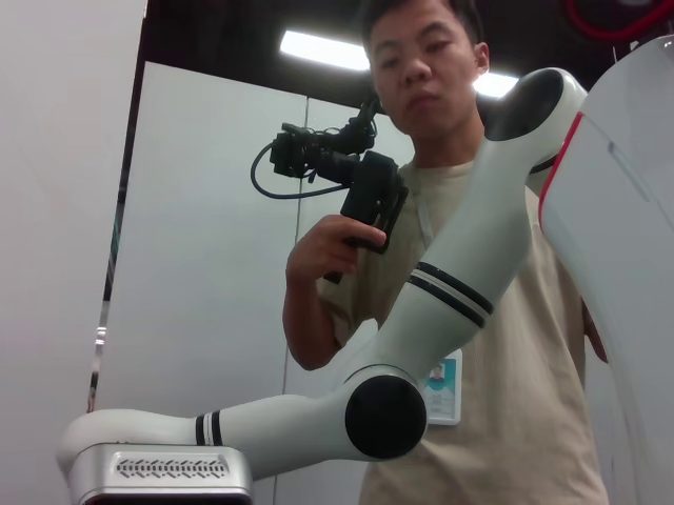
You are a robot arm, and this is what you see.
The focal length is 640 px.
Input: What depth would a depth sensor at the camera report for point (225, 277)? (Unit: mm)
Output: 1252 millimetres
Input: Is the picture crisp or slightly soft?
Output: Slightly soft and grainy
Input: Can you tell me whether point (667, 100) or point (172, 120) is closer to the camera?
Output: point (667, 100)
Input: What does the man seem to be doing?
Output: He is standing behind a robot arm and holding up a black handheld device, perhaps to record or operate something.
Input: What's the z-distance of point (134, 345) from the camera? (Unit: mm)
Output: 1157 millimetres
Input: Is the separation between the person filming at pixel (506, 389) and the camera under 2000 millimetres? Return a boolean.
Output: true
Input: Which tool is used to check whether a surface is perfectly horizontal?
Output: A spirit level
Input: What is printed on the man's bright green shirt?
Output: The man's shirt is beige rather than bright green, and no print is visible on it.
